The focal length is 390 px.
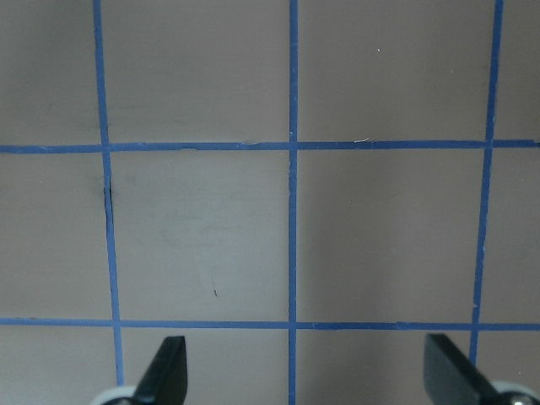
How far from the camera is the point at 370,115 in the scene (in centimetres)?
48.2

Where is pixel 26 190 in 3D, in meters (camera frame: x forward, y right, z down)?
(0.514, -0.327, -0.015)

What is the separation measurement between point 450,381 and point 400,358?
0.443m

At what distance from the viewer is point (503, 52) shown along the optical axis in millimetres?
465

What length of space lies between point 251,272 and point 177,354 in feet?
1.273

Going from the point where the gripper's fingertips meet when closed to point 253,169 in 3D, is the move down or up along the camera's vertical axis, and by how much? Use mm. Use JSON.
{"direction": "up", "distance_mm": 100}

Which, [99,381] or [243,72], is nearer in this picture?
[243,72]

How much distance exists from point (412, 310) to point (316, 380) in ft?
0.527

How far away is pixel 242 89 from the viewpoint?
0.484 m

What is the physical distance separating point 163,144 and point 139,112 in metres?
0.049

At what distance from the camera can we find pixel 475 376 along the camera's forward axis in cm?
11.4

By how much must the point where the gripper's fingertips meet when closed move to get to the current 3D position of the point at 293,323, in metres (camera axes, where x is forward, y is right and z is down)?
(0.364, 0.014, 0.105)

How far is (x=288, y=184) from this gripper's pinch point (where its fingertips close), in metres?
0.348

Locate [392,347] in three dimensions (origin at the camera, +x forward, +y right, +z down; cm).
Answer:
(52.3, 15.9, 19.5)

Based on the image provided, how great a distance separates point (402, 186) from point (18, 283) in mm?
531

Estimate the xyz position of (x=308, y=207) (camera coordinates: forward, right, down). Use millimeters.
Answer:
(502, 44, 8)

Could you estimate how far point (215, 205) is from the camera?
506 millimetres

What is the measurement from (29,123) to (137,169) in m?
0.152

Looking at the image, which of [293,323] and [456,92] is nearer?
[456,92]

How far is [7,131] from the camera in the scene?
50.4 centimetres

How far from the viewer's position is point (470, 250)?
500 millimetres

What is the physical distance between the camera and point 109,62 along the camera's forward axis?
0.487 m

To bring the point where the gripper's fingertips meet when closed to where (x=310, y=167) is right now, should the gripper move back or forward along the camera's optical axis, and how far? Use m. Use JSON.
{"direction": "forward", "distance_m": 0.334}

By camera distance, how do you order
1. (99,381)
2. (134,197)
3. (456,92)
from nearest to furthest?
1. (456,92)
2. (134,197)
3. (99,381)

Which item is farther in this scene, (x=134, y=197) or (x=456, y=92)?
(x=134, y=197)

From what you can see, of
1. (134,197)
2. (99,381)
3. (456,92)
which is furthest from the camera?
(99,381)

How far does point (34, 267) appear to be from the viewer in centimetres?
52.9
